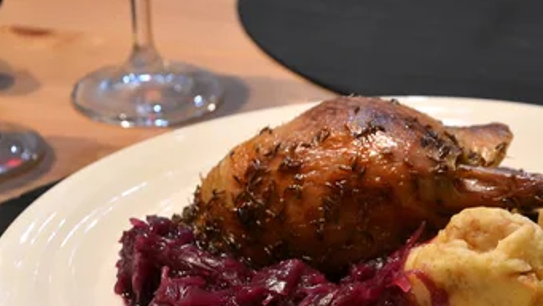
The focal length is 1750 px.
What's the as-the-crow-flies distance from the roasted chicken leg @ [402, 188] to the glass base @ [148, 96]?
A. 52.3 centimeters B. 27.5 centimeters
B
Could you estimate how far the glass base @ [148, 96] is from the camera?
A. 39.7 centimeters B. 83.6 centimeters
B
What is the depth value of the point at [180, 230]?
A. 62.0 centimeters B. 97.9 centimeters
A
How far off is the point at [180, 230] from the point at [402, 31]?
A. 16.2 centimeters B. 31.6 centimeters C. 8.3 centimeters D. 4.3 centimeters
B
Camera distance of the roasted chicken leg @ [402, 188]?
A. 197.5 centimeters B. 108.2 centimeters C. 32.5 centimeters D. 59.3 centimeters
D
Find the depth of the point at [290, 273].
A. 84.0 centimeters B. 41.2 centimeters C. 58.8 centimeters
C
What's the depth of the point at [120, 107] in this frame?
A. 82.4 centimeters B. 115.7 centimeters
A
